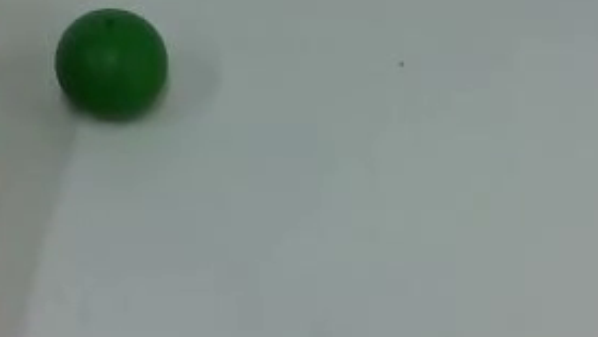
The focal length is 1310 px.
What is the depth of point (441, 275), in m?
0.460
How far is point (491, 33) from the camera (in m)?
0.543
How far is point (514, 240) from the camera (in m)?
0.470
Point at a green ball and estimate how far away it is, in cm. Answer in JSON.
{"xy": [111, 55], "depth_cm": 49.0}
